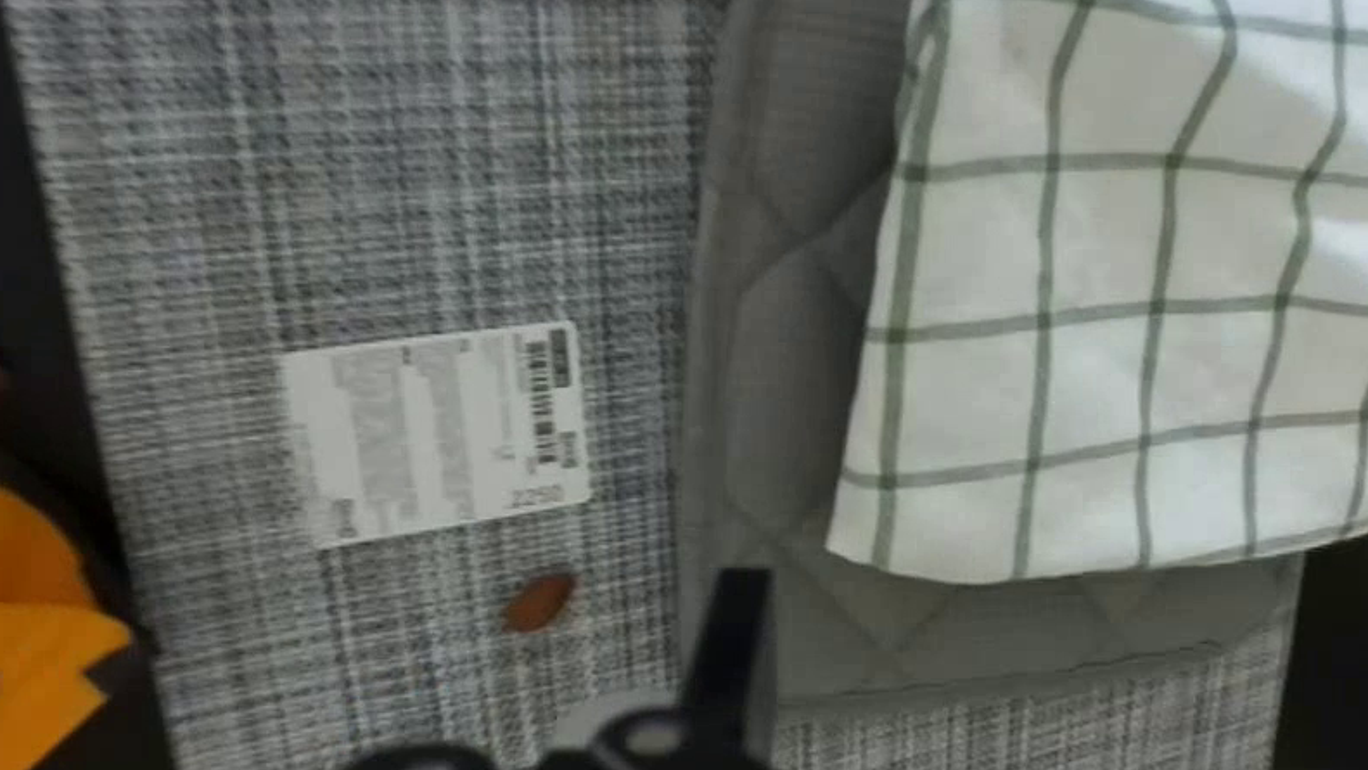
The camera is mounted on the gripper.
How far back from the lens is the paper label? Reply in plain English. 27.2 cm or so.
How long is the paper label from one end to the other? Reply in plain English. 6.0 cm, roughly.
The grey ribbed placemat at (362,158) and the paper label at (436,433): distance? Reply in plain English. It's about 5.9 cm.
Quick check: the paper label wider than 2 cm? yep
